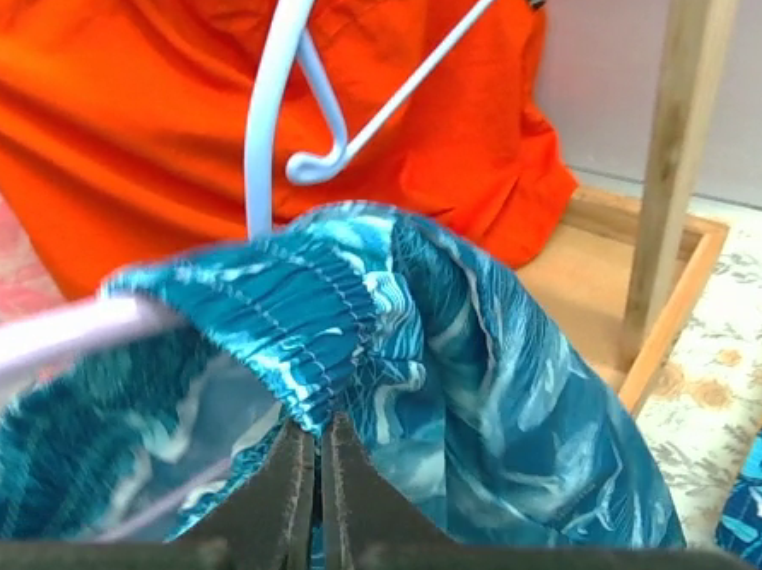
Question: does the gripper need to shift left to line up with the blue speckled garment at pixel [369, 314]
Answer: no

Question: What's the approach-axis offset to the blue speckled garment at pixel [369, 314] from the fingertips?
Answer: 2.1 cm

